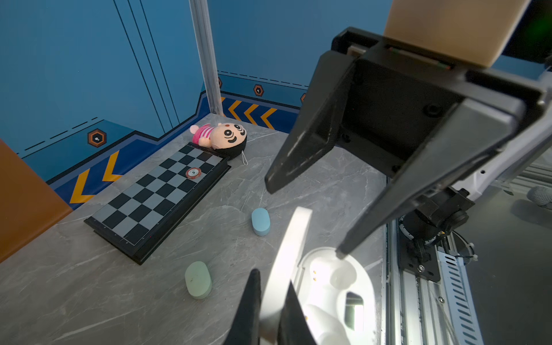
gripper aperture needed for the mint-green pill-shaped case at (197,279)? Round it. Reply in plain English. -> The span of the mint-green pill-shaped case at (197,279) from edge to edge is 0.04 meters.
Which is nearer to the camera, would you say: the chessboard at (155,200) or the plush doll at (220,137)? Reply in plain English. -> Comparing the chessboard at (155,200) and the plush doll at (220,137), the smaller distance from the camera belongs to the chessboard.
